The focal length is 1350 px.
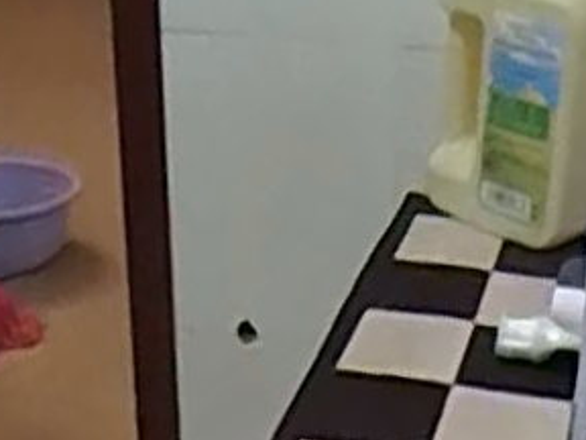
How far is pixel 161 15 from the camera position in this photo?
1275 millimetres

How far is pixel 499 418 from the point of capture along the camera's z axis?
0.857 metres

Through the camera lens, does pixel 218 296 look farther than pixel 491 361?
Yes

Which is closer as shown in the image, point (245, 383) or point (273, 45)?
point (273, 45)

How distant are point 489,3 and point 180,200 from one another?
0.444m

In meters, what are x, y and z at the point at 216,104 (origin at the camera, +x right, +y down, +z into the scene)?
(-0.073, -0.110, 1.317)

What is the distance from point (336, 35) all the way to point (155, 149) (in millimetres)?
216

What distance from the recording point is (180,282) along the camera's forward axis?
4.612 ft

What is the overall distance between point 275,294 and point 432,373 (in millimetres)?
529

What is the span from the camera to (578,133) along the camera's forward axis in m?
1.017

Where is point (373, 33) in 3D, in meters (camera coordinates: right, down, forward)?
(0.076, -0.176, 1.286)

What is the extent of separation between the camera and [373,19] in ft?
4.204

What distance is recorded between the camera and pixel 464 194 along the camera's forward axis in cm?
112.0

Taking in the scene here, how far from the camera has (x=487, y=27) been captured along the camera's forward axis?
103.9 cm

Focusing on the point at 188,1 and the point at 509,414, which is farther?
the point at 188,1

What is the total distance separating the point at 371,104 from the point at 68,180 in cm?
157.8

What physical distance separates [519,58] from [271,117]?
0.352m

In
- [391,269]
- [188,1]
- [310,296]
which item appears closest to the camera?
[391,269]

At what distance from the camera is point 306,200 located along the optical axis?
1367 millimetres

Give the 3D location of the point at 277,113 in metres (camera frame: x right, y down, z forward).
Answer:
(-0.014, -0.103, 1.318)

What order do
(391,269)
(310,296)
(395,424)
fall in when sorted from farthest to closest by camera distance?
(310,296) > (391,269) > (395,424)

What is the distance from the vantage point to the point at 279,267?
54.59 inches

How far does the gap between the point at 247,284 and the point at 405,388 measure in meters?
0.542
